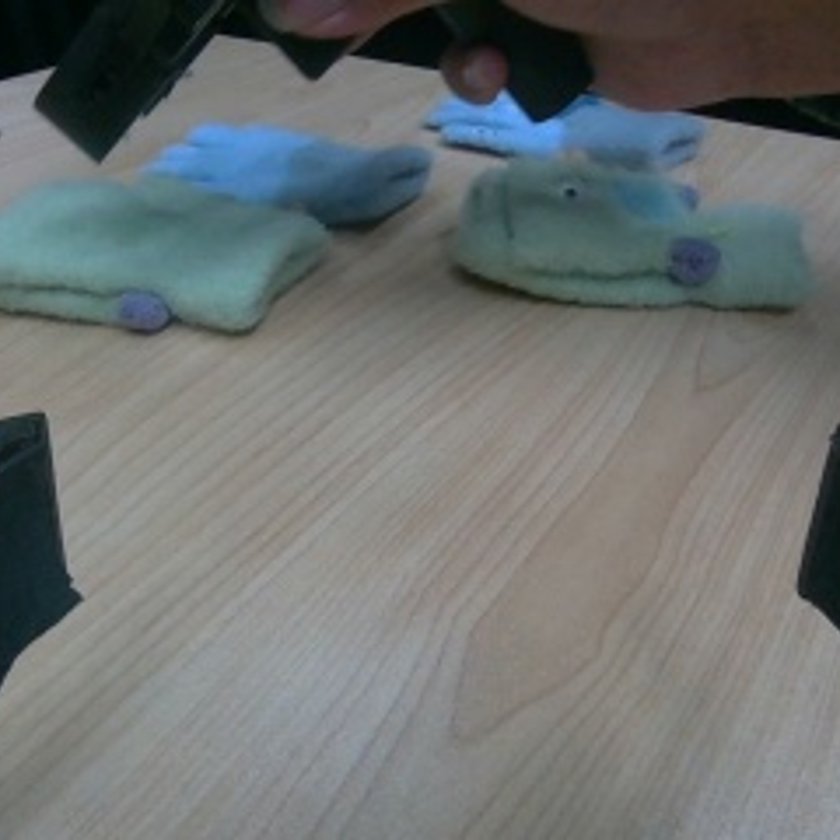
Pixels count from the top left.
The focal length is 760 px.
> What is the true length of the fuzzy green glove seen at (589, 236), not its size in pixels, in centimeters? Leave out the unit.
11.3
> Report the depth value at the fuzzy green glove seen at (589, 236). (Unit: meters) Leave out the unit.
0.243
